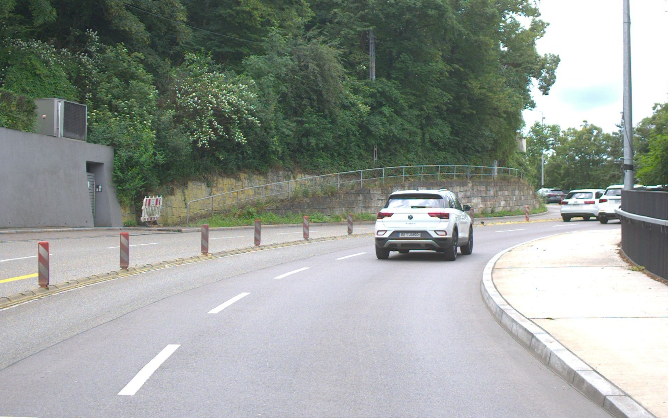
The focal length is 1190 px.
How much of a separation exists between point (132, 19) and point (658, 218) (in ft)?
106

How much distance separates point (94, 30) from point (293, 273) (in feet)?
105

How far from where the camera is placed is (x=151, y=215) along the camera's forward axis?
44045mm

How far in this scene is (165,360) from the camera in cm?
1086

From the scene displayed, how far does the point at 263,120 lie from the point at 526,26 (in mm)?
25146

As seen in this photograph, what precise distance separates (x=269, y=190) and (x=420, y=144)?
543 inches

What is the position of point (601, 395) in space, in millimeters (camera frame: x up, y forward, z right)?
(-1435, 9045, 2043)

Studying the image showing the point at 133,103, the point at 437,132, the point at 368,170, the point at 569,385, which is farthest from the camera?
the point at 437,132

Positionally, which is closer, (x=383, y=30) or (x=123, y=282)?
(x=123, y=282)

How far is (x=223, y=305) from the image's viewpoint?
15834 millimetres

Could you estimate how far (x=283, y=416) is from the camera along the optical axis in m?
8.28

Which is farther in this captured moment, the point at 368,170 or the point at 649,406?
the point at 368,170

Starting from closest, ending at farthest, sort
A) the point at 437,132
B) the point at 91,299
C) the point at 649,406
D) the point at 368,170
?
the point at 649,406 → the point at 91,299 → the point at 368,170 → the point at 437,132

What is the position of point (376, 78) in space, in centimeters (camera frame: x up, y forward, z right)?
(626, 5971, 224)

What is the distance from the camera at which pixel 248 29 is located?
53.7m

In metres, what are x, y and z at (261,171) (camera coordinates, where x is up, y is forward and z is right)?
(1.40, 50.48, -2.98)

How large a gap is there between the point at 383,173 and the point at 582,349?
48213 millimetres

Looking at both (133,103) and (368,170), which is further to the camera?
(368,170)

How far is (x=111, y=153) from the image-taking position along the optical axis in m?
40.8

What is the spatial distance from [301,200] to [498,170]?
25180 mm

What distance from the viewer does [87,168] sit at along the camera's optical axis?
39.4m

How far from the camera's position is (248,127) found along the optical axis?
47.9m

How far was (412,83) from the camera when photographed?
6631 centimetres
